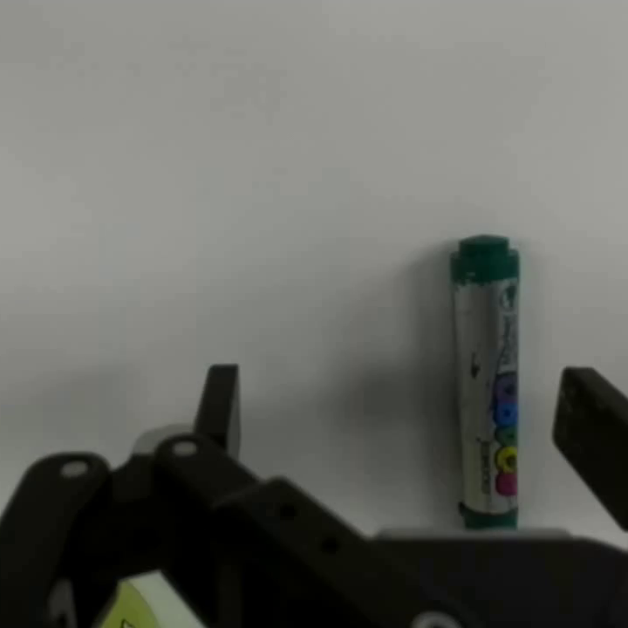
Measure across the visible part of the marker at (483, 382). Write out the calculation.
Physical size ≈ 1.7 cm
Endpoints: (457, 382), (517, 382)
Size in pixels = 517 - 457 = 60 px
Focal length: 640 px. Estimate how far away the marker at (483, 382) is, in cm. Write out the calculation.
Distance from the camera = focal length × physical size / size in pixels = 640 × 1.7 / 60 = 18.1 cm
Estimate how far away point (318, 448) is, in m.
0.208
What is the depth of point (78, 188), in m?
0.187
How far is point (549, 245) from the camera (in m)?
0.193
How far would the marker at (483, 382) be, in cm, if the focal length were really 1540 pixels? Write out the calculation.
Distance from the camera = focal length × physical size / size in pixels = 1540 × 1.7 / 60 = 43.6 cm
